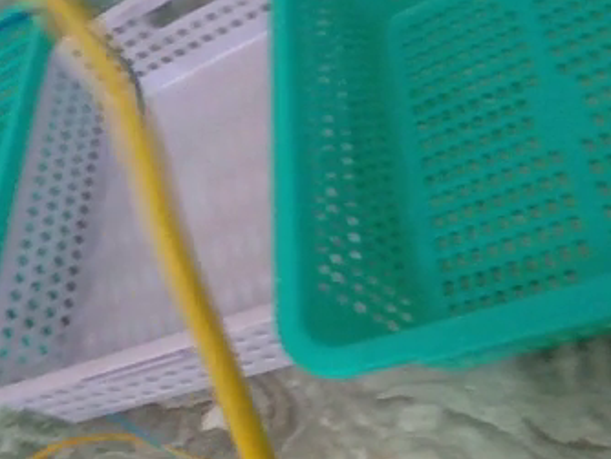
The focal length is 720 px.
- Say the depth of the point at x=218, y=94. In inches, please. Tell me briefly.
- From the lens, the point at x=218, y=94 is about 23.5 inches away.
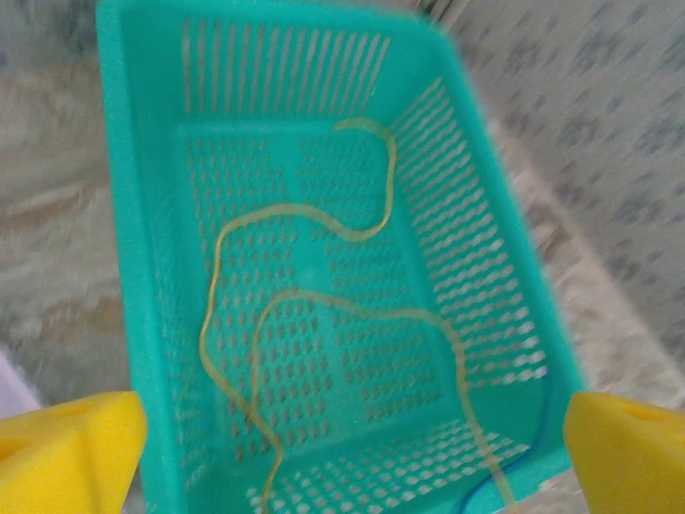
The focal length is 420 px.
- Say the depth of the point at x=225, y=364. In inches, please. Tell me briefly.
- From the lens, the point at x=225, y=364 is about 11.7 inches away.
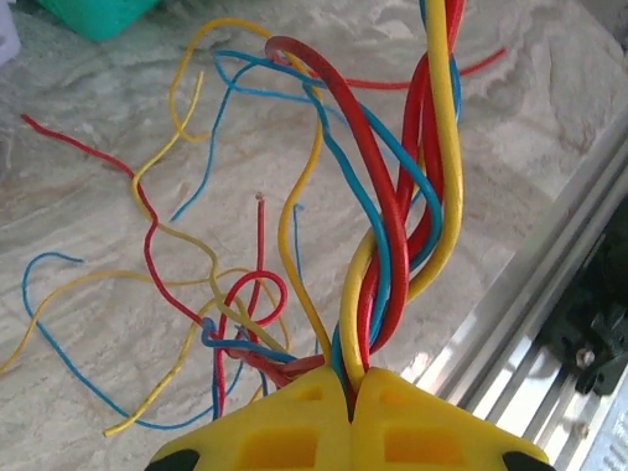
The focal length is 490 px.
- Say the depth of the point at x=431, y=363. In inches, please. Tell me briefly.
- From the lens, the point at x=431, y=363 is about 13.0 inches away.
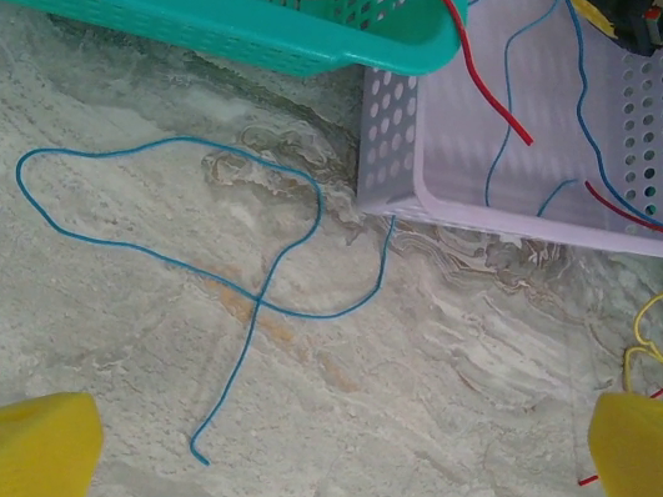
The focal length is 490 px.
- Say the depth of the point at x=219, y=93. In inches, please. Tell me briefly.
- From the lens, the point at x=219, y=93 is about 11.0 inches away.
